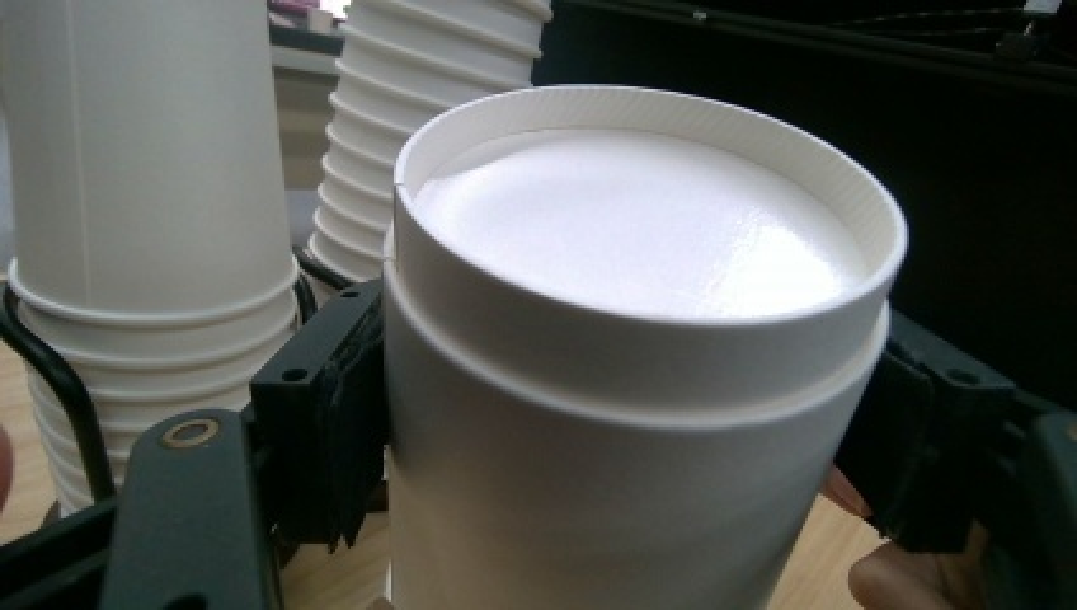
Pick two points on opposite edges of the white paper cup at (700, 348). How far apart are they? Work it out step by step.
True span ≈ 6.2 cm
Edges: (387, 348), (882, 348)
Span in the image = 882 - 387 = 495 px
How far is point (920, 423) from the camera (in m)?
0.070
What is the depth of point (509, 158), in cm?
8.9
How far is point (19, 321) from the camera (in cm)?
16.7
